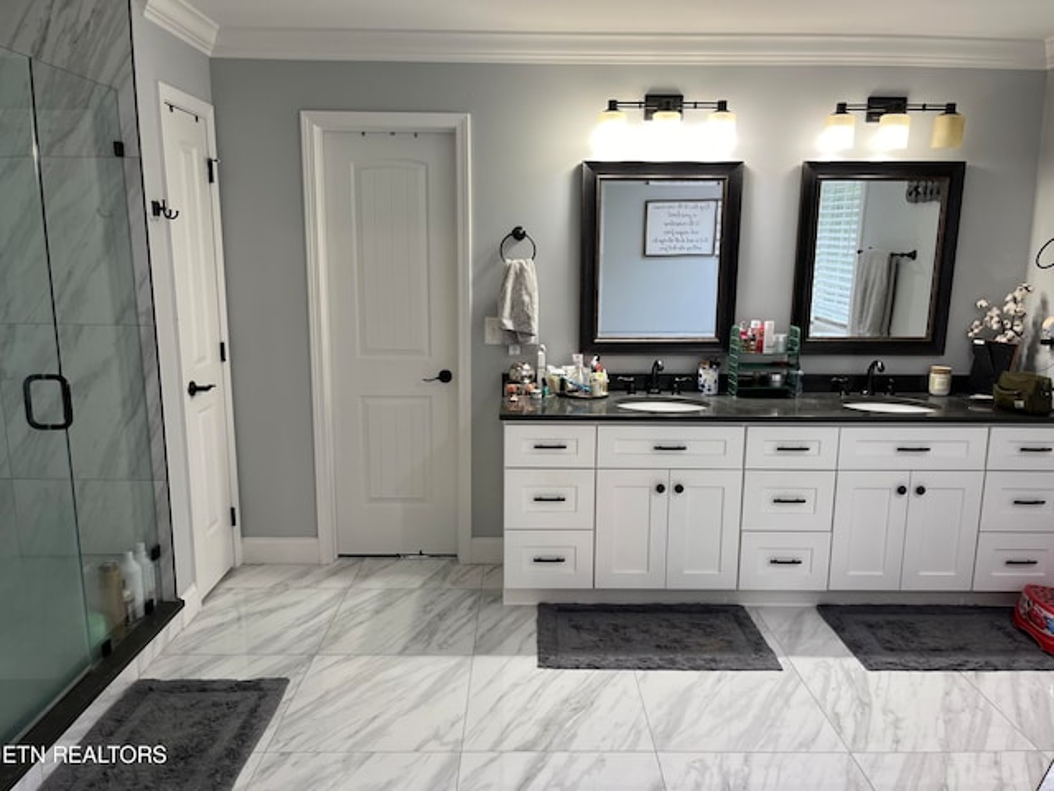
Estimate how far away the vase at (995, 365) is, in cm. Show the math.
Edges: (990, 340), (990, 394)
Real size ≈ 25.2 cm
Size in the image = 394 − 340 = 54 px
Focal length ≈ 770 px
Depth = focal length × real size ÷ size in the image = 770 × 25.2 ÷ 54 = 359.3 cm
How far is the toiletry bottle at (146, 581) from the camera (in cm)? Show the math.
Edges: (139, 541), (151, 610)
Real size ≈ 26.5 cm
Size in the image = √((151 − 139)² + (610 − 541)²) = 70 px
Depth = focal length × real size ÷ size in the image = 770 × 26.5 ÷ 70 = 291.5 cm
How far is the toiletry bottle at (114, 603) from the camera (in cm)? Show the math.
Edges: (107, 561), (114, 635)
Real size ≈ 27.0 cm
Size in the image = √((114 − 107)² + (635 − 561)²) = 74 px
Depth = focal length × real size ÷ size in the image = 770 × 27.0 ÷ 74 = 280.9 cm
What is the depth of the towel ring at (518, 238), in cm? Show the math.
Edges: (498, 246), (537, 246)
Real size ≈ 17.7 cm
Size in the image = 537 − 498 = 39 px
Depth = focal length × real size ÷ size in the image = 770 × 17.7 ÷ 39 = 349.5 cm
